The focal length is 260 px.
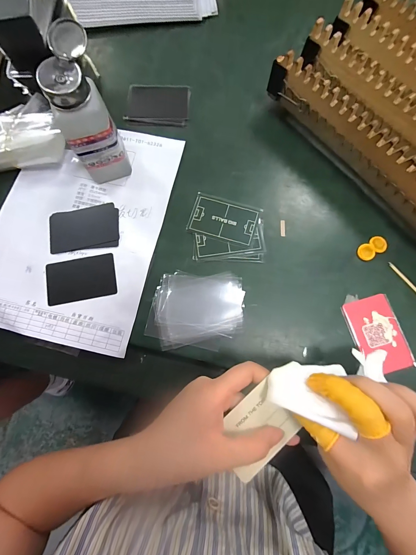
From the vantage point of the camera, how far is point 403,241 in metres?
0.324

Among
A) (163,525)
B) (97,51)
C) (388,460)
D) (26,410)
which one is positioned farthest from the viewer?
(26,410)

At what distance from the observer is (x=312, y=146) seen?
360 mm

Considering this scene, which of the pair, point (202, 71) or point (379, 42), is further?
point (202, 71)

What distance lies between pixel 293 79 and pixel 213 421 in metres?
0.378

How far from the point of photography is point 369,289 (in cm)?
31.8

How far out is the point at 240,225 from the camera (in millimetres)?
333

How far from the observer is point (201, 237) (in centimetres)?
33.0

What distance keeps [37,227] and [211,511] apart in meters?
0.382

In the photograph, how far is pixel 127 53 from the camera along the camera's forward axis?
38.8 cm

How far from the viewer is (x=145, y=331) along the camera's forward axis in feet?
1.006

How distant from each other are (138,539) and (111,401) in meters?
0.936

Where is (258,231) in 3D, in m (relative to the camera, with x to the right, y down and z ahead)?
(0.064, -0.059, 0.331)

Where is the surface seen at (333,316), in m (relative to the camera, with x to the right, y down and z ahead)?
(0.151, 0.047, 0.311)

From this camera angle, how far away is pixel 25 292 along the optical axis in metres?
0.315

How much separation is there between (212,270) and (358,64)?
0.963 ft

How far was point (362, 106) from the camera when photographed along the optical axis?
322 millimetres

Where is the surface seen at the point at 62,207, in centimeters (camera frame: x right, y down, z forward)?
(-19.3, -9.2, 34.4)

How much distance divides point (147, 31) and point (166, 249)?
0.352 m

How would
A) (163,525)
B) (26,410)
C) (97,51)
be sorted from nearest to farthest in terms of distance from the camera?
(163,525) → (97,51) → (26,410)

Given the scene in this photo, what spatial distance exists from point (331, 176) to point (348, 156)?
32 mm

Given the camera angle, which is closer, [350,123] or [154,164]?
[350,123]

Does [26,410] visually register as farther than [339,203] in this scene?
Yes
